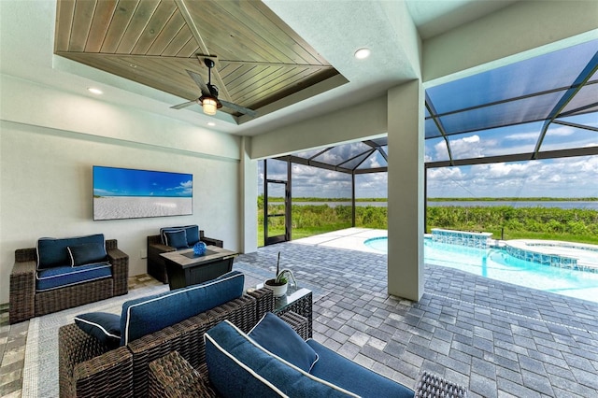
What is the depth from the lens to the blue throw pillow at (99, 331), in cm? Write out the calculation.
Edges: (74, 321), (120, 321)
Real size across the view ~ 26.4 cm
Apparent size = 120 - 74 = 46 px
Focal length ~ 230 px
Depth = focal length * real size / apparent size = 230 * 26.4 / 46 = 132.0 cm
